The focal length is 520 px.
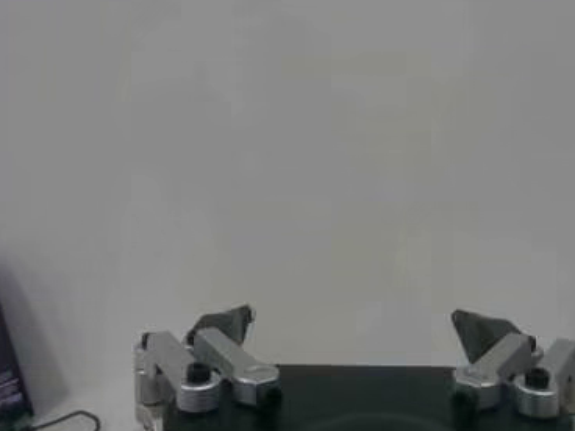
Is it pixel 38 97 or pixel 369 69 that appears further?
pixel 38 97

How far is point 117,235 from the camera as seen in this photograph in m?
0.76

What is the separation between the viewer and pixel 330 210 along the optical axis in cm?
68.7

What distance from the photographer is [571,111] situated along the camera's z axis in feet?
1.96

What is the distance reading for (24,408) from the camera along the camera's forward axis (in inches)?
30.27

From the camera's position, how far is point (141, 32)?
27.75 inches

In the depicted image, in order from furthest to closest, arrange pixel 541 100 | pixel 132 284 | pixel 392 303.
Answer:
pixel 132 284 → pixel 392 303 → pixel 541 100

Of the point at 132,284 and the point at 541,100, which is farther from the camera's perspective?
the point at 132,284

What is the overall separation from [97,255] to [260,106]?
32.1cm

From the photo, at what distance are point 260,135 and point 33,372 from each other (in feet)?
1.62

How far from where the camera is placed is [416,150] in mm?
649

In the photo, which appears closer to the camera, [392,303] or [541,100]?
[541,100]

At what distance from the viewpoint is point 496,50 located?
23.82 inches

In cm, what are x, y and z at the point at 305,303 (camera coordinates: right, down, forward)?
(2.6, 12.0, 71.4)

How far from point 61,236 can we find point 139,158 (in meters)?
0.17

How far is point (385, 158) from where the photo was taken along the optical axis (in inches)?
25.98

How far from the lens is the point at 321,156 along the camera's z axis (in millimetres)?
678

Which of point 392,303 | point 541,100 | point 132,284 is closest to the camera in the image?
point 541,100

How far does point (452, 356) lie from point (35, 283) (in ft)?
2.00

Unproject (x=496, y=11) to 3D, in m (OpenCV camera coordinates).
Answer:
(0.256, -0.250, 0.597)

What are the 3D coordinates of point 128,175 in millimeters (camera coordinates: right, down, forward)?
(-221, -57, 742)

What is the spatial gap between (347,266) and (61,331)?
43.6 centimetres

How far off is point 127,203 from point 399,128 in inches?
15.49
